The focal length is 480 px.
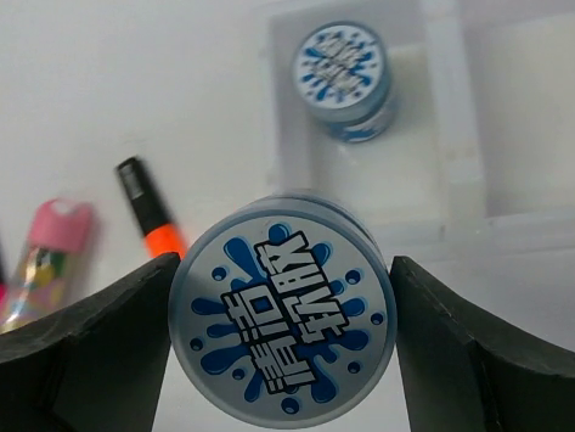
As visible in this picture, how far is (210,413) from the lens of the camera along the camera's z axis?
37.5 centimetres

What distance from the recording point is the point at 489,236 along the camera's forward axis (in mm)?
294

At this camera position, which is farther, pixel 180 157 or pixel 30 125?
pixel 30 125

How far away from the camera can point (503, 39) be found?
1.138 feet

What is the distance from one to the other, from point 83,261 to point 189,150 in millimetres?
138

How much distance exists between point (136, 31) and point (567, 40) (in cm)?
36.7

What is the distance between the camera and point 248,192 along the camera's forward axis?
1.285ft

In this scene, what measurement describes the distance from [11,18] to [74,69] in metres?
0.111

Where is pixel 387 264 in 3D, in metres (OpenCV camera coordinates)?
(0.067, 0.032, 0.318)

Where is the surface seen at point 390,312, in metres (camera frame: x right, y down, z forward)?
(0.027, 0.025, 0.124)

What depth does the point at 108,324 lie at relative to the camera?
0.312 feet

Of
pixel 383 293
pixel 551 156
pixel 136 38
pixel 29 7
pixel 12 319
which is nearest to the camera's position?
pixel 383 293

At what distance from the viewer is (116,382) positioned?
0.323 feet

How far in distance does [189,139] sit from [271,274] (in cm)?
31.2

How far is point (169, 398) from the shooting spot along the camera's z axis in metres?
0.387

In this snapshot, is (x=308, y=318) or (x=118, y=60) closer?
(x=308, y=318)

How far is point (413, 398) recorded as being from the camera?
11.2 cm

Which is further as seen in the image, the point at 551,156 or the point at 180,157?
the point at 180,157

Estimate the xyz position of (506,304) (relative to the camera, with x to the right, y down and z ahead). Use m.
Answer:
(0.150, 0.061, 0.323)

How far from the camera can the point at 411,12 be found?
0.316 metres

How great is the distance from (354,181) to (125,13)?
282mm

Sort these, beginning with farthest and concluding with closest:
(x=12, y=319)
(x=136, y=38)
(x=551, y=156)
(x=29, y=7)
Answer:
1. (x=29, y=7)
2. (x=136, y=38)
3. (x=12, y=319)
4. (x=551, y=156)

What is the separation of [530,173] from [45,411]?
13.18 inches
